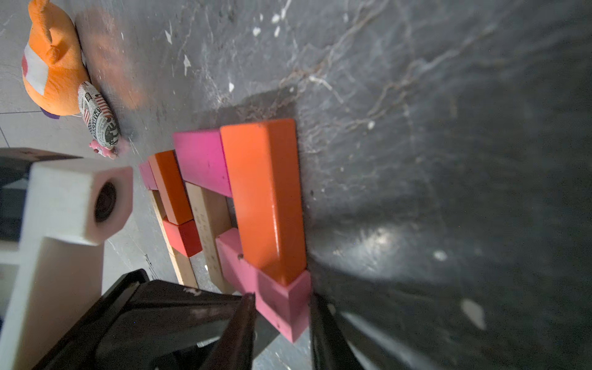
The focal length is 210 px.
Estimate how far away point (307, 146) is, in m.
0.077
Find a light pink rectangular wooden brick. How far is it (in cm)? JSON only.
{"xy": [282, 302], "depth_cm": 9.0}
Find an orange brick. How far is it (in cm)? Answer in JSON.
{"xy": [260, 145], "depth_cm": 7.1}
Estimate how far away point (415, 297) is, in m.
0.064
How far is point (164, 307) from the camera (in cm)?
10.9
